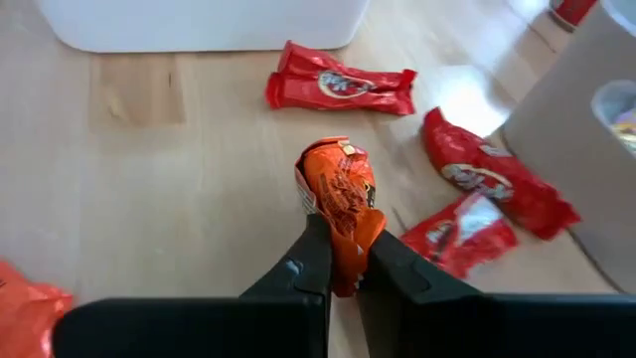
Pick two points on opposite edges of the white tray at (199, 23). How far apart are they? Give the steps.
True size ≈ 16.6 cm
Edges: (51, 26), (358, 26)
Size in the image = 358 − 51 = 307 px
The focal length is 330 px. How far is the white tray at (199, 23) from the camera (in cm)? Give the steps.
Distance from the camera = focal length × true size ÷ size in the image = 330 × 16.6 ÷ 307 = 17.8 cm
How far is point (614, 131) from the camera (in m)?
0.14
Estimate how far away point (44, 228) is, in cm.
12.1
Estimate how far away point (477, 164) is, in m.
0.16
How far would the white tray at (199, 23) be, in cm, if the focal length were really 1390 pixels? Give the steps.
Distance from the camera = focal length × true size ÷ size in the image = 1390 × 16.6 ÷ 307 = 75.2 cm
